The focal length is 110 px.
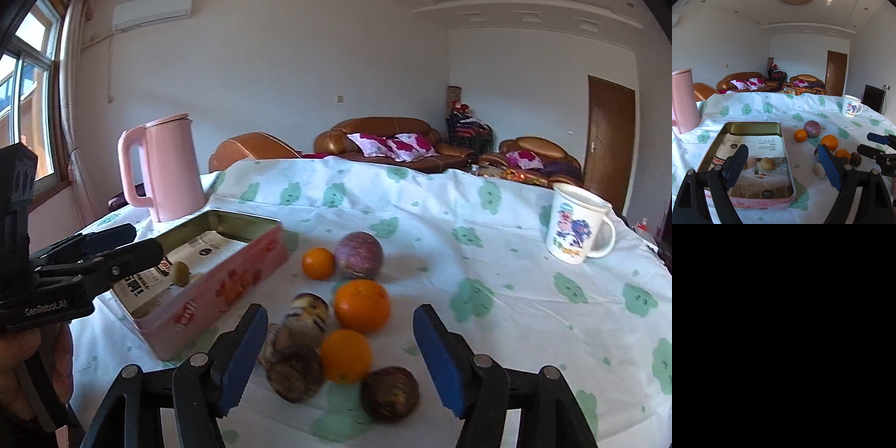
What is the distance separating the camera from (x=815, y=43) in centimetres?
368.5

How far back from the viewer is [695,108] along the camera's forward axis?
0.966 feet

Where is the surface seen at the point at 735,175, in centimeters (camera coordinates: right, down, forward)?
(-4.0, 5.2, 6.8)

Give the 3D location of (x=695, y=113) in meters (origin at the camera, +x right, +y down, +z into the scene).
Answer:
(-0.329, -0.002, 0.290)

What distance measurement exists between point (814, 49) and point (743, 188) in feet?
15.792

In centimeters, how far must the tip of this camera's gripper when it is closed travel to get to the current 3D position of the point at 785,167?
9.3

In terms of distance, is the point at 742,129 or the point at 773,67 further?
the point at 773,67

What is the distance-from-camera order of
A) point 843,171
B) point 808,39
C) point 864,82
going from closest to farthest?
1. point 843,171
2. point 864,82
3. point 808,39

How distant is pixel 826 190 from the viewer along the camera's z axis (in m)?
0.136

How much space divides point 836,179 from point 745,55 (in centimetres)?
380.1

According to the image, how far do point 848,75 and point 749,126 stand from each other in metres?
4.611

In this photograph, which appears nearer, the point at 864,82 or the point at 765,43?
the point at 864,82

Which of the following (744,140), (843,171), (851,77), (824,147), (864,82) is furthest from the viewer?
(851,77)

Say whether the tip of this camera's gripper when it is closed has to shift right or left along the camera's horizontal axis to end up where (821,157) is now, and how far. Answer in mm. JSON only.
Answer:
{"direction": "right", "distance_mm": 41}

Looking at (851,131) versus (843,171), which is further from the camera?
(851,131)

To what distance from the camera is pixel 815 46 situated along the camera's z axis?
373.8cm

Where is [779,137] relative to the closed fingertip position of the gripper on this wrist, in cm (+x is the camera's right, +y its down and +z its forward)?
(-1.1, 2.8, 14.7)

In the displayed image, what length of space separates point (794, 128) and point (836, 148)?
14.8cm

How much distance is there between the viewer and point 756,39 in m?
3.267

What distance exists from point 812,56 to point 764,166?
4.671 meters

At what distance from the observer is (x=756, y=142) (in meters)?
0.255

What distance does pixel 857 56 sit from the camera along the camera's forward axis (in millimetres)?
2520

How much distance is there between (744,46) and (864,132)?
3784mm

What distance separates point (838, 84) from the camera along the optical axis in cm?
401.2

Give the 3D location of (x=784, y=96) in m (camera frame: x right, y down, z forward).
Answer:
(0.000, -0.073, 0.491)

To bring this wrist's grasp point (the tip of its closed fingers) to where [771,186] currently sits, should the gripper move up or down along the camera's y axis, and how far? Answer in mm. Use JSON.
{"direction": "down", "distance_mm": 85}

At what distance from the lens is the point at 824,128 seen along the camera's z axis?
0.346 meters
